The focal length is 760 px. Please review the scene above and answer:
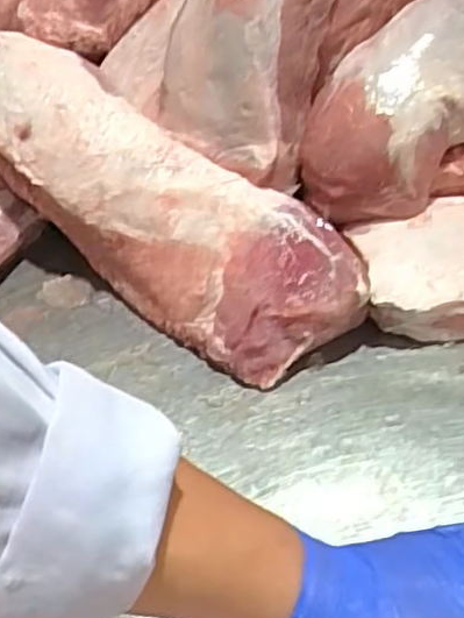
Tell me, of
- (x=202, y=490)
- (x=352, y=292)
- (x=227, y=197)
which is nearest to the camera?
(x=202, y=490)

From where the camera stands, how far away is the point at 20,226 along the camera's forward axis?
0.739 metres

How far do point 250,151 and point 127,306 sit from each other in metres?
0.174

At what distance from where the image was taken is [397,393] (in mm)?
563

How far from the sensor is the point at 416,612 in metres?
0.348

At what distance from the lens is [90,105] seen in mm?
655

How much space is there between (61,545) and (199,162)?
417 mm

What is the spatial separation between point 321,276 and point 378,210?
0.089 meters

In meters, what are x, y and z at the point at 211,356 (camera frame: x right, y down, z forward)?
(-0.016, 0.037, 0.605)

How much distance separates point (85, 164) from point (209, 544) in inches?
16.19

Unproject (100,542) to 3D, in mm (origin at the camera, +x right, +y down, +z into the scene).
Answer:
(-47, 84, 283)

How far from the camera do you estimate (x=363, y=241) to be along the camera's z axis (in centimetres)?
61.0

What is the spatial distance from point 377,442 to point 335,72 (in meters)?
0.306

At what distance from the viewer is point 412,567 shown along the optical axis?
1.212 feet

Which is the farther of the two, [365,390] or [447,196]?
[447,196]

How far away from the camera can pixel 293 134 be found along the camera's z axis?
635 millimetres

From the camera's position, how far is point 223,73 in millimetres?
624

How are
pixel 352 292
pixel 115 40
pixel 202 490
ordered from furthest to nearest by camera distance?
pixel 115 40
pixel 352 292
pixel 202 490

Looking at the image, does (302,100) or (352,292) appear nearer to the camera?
(352,292)

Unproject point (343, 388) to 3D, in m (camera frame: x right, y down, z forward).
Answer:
(0.085, 0.060, 0.575)

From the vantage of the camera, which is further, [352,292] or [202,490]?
[352,292]

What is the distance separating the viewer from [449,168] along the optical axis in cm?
62.9

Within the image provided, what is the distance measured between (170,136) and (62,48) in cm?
14.9
